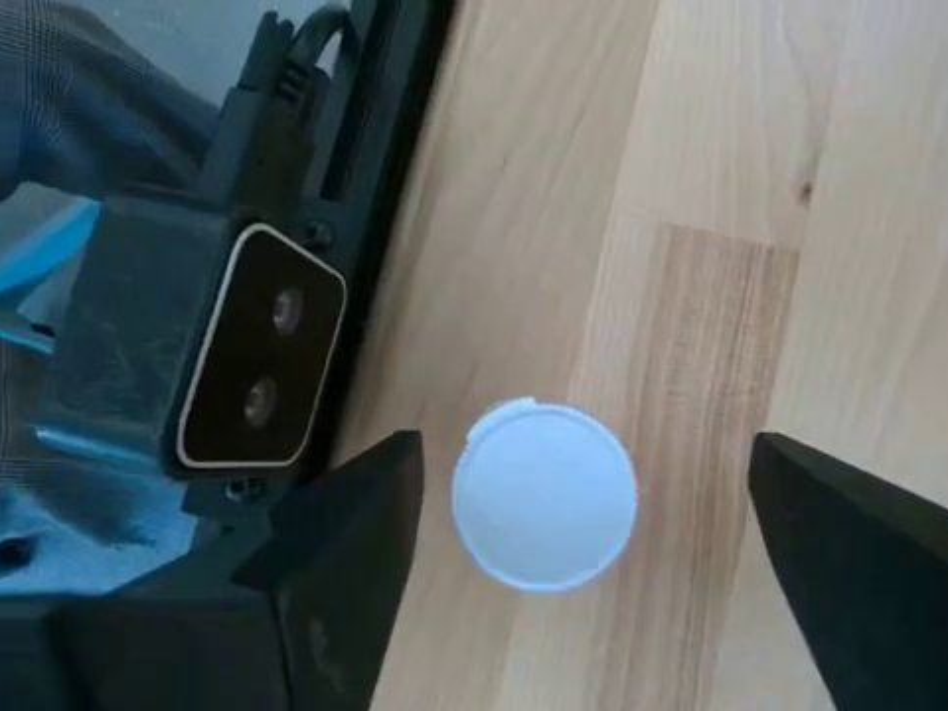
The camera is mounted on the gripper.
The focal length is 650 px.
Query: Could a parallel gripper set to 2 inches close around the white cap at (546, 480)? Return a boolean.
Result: true
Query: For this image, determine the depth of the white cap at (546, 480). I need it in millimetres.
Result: I'd estimate 92 millimetres.
